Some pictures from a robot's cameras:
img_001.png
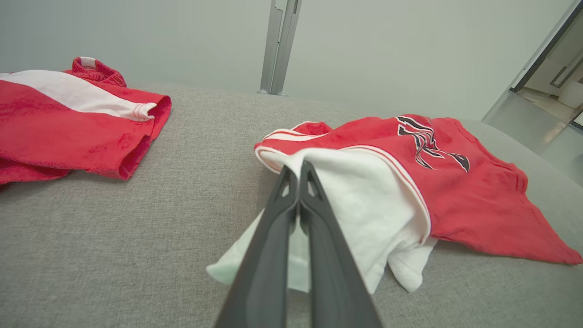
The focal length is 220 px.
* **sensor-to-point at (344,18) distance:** 609 mm
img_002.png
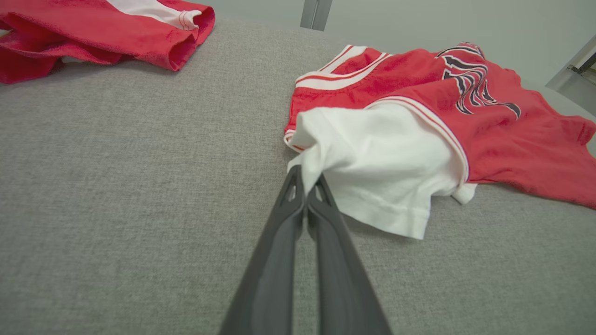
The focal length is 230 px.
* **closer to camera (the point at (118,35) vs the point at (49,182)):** The point at (49,182)
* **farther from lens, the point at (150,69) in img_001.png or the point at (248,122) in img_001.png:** The point at (150,69) in img_001.png
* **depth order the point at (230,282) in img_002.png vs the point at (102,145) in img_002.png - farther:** The point at (102,145) in img_002.png
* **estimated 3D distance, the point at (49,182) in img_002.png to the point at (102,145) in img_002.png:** 33 mm
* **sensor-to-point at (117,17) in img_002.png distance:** 205 mm
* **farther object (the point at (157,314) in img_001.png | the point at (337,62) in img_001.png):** The point at (337,62) in img_001.png
